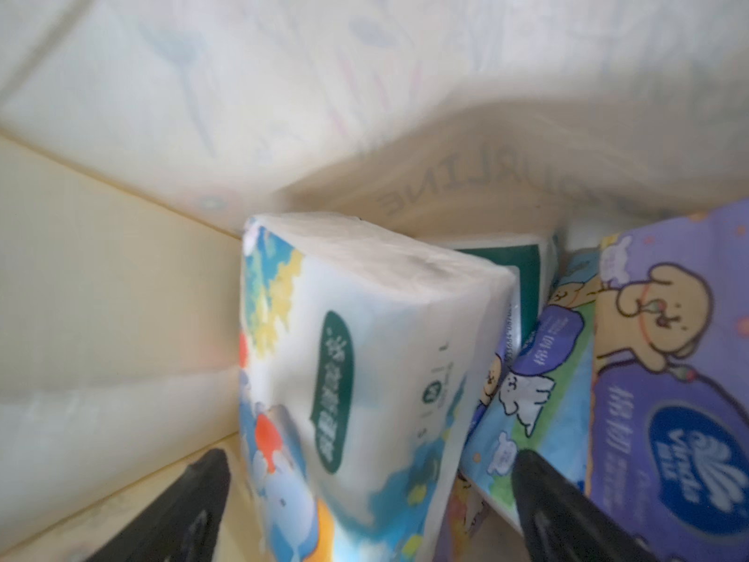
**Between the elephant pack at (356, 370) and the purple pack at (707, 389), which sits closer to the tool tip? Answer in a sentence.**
I'd say the elephant pack.

